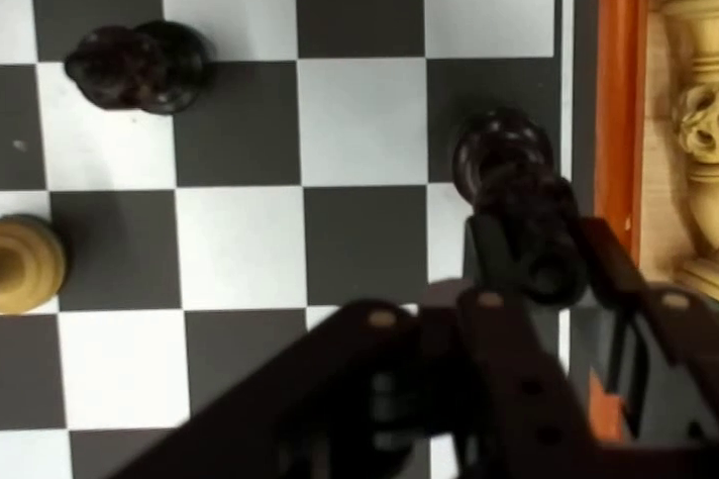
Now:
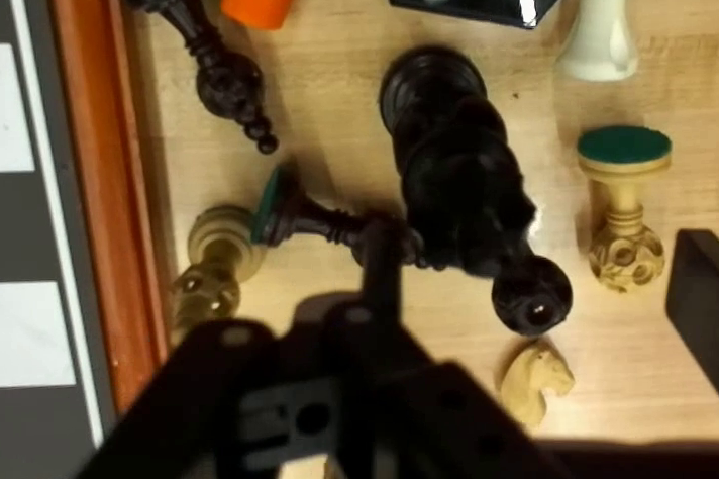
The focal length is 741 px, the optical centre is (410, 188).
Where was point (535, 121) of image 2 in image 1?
out of view
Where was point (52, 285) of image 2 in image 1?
out of view
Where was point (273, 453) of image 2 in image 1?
on the gripper
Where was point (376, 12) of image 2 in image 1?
out of view
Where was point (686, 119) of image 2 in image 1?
out of view
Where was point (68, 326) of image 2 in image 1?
out of view
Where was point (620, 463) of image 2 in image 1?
on the gripper
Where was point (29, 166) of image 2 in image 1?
out of view
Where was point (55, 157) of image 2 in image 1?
out of view
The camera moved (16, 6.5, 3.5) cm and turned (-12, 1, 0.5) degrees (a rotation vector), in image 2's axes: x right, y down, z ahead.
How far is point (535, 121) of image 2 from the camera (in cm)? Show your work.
Same point in image 1: out of view, so can't triangulate
Estimated depth ≈ 25.7 cm
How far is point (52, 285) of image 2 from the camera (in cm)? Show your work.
Same point in image 1: out of view, so can't triangulate
Estimated depth ≈ 24.6 cm
